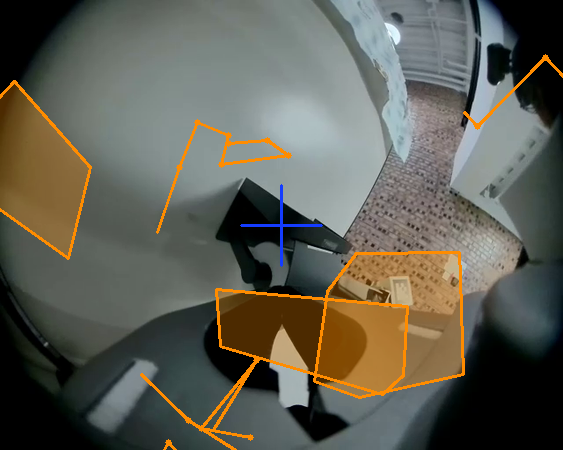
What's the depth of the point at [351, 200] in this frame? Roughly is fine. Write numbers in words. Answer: Thirty-six centimetres
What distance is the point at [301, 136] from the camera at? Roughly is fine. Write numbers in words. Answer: Eighteen centimetres
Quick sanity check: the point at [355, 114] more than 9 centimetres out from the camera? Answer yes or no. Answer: Yes
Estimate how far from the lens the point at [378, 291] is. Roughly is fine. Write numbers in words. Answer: Twenty centimetres
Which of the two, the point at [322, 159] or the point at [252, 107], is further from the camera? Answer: The point at [322, 159]
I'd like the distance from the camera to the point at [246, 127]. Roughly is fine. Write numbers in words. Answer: Thirteen centimetres
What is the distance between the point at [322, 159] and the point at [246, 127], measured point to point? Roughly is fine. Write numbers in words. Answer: Fourteen centimetres
